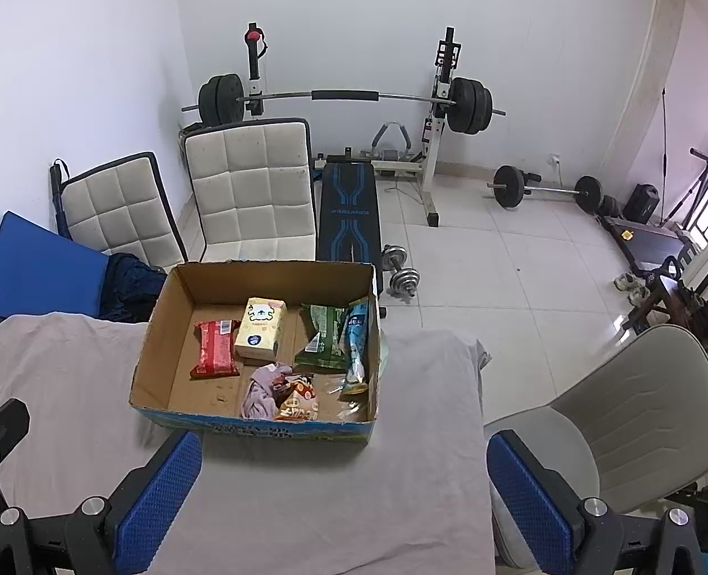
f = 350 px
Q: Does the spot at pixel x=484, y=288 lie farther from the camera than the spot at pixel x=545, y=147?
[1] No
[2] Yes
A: [1] No
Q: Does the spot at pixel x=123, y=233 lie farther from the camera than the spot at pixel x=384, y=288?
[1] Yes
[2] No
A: [2] No
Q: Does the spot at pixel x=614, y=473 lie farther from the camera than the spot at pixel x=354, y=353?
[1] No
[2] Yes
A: [2] Yes
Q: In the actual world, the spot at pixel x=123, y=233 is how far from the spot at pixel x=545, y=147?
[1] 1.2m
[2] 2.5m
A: [2] 2.5m
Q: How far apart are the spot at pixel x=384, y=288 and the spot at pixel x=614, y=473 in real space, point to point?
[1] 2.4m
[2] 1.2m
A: [2] 1.2m
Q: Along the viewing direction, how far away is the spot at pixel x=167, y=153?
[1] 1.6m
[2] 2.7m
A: [1] 1.6m
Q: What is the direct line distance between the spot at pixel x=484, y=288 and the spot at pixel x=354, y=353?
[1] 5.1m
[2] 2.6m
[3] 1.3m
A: [3] 1.3m
